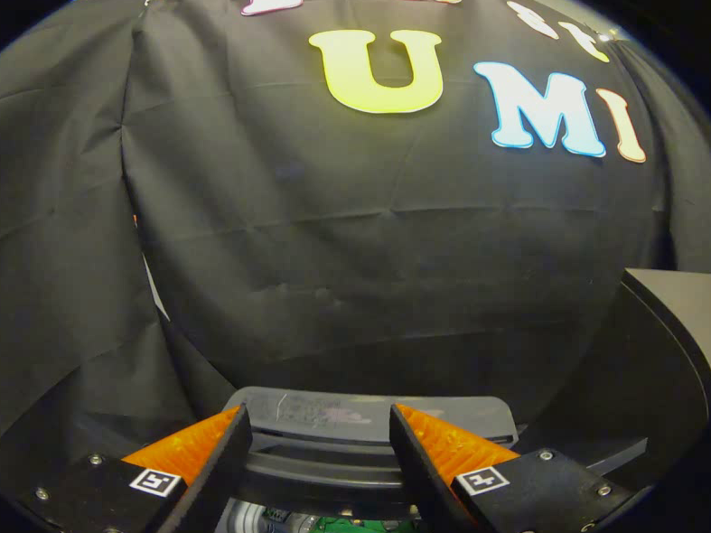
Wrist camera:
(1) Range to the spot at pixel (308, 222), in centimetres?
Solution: 66.0cm.
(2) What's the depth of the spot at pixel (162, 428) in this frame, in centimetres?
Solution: 49.4cm.
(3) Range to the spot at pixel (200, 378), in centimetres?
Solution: 64.1cm.
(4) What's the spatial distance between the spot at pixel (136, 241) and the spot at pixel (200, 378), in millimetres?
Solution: 430mm.
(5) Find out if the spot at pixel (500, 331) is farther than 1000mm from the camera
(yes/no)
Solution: No.
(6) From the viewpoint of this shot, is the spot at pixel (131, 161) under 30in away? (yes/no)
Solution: Yes.
